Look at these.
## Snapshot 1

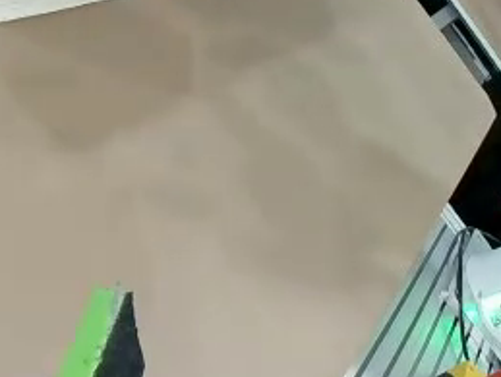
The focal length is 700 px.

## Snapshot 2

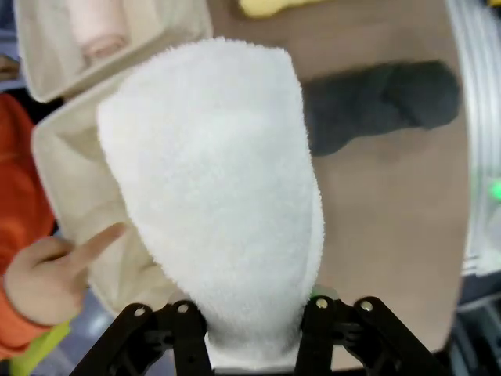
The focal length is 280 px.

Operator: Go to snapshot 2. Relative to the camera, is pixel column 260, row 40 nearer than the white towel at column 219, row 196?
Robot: No
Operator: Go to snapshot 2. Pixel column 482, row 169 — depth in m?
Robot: That's 0.43 metres.
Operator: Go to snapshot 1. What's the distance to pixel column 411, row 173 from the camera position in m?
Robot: Pixel column 411, row 173 sits about 0.72 metres away.
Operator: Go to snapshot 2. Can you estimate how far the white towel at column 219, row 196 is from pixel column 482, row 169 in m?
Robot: Looks like 0.60 metres.
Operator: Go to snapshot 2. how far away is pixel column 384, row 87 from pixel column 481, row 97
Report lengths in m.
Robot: Roughly 0.35 metres in a straight line.
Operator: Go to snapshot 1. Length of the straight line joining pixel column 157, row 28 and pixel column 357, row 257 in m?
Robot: Looks like 0.24 metres.
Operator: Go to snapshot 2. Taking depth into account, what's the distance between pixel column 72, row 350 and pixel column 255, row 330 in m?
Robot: Just about 3.03 metres.
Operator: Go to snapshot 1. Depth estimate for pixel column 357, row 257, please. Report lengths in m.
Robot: It's about 0.56 metres away.
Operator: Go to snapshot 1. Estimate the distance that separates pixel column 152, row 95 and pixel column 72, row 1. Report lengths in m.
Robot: Looks like 0.08 metres.
